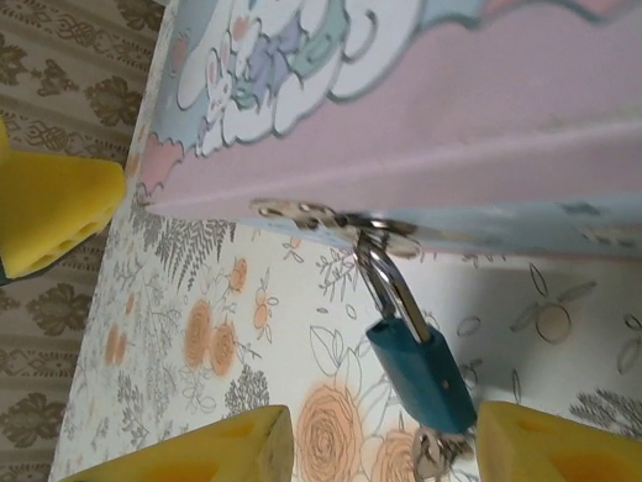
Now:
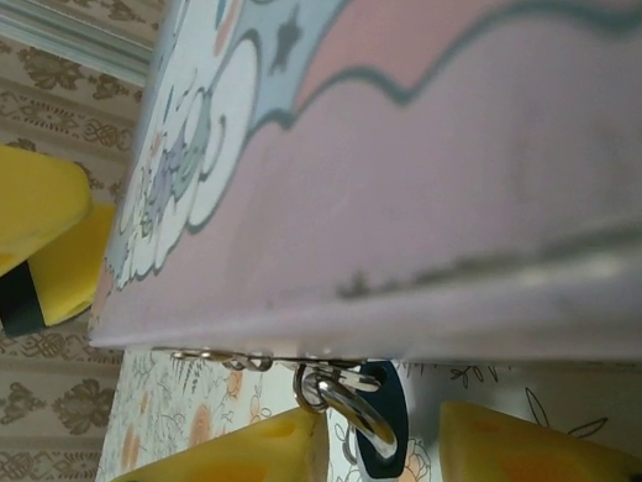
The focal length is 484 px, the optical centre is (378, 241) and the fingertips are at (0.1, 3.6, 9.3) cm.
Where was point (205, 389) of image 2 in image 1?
[203, 286]
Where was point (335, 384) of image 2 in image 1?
[382, 254]
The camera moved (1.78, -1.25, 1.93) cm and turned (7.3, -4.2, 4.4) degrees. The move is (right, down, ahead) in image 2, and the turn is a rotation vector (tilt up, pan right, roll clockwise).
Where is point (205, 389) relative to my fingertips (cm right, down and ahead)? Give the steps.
In image 1: (203, 286)
Lens distortion: small
Corrected for the turn = (203, 286) rotated by (-7.3, 4.2, -4.4) degrees = (245, 360)
Shift in x = 245 - 205 = 40 px
Pixels from centre = 245 - 378 = -133 px
Depth = (focal length · move right - pixels from centre · move ahead) / shift = (484 · 1.78 - (-133) · 1.93) / 40 = (861.52 - (-256.69)) / 40 = 1118.21 / 40 = 28.0 cm
Right of the camera = (x - centre x) · depth / focal length = (205 - 378) · 28.0 / 484 = -10.0 cm
Down from the camera = (y - centre y) · depth / focal length = (389 - 241) · 28.0 / 484 = 8.6 cm
From the fingertips = (right, down, depth) - fingertips = (-10.0, 8.6, 28.0) - (0.1, 3.6, 9.3) = (-10.1, 5.0, 18.7) cm
Would the fingertips close on that exact spot? no
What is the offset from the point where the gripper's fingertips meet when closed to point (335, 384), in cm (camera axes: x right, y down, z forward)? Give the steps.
In image 1: (382, 254)
Lens distortion: small
Corrected for the turn = (382, 254) rotated by (-7.3, 4.2, -4.4) degrees = (421, 315)
Shift in x = 421 - 335 = 86 px
Pixels from centre = 421 - 378 = 43 px
Depth = (focal length · move right - pixels from centre · move ahead) / shift = (484 · 1.78 - 43 · 1.93) / 86 = (861.52 - 82.99) / 86 = 778.53 / 86 = 9.1 cm
Right of the camera = (x - centre x) · depth / focal length = (335 - 378) · 9.1 / 484 = -0.8 cm
Down from the camera = (y - centre y) · depth / focal length = (384 - 241) · 9.1 / 484 = 2.7 cm
From the fingertips = (right, down, depth) - fingertips = (-0.8, 2.7, 9.1) - (0.1, 3.6, 9.3) = (-0.9, -0.9, -0.2) cm
Would the fingertips close on that exact spot? yes
